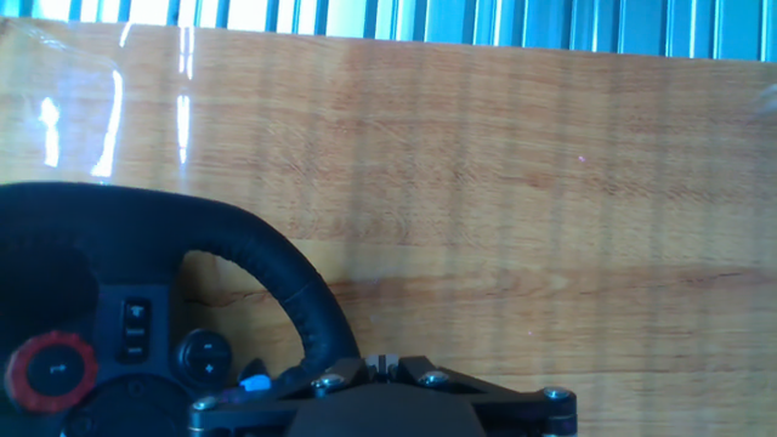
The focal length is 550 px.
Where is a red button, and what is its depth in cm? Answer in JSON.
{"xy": [37, 402], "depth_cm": 23.7}
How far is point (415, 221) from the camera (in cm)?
43.3
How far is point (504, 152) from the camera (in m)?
0.44
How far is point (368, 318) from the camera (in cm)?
42.8
